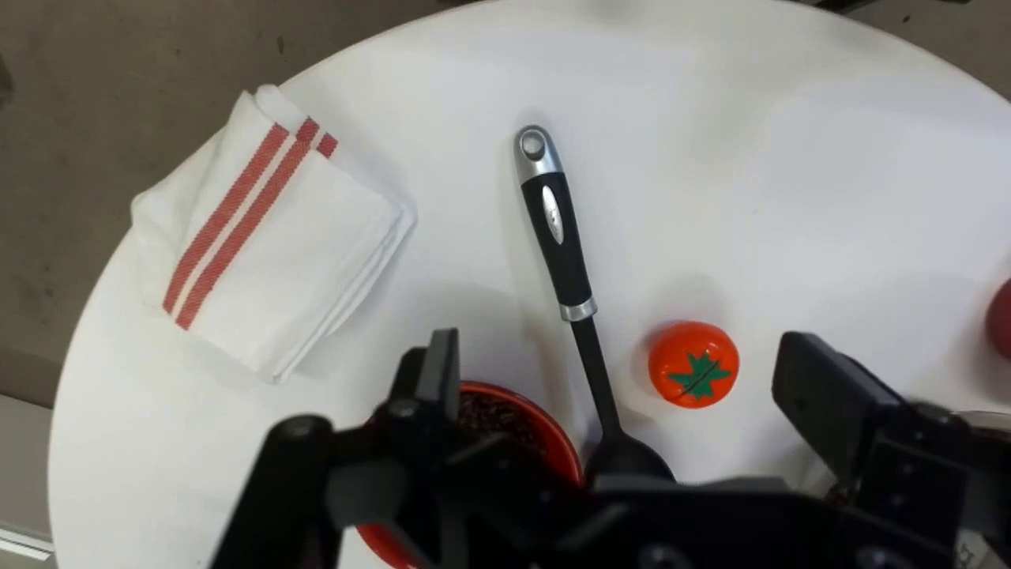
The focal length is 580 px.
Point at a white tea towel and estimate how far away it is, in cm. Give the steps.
Location: (295, 260)
Edge pixels: (180, 326), (342, 147)
Span in pixels = sqrt((342 - 180)^2 + (326 - 147)^2) = 241 px
Physical span: about 15.3 cm
Distance = focal length * physical span / span in pixels = 580 * 15.3 / 241 = 36.8 cm
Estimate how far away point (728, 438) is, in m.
0.435
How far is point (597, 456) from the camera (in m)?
0.422
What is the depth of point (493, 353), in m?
0.427
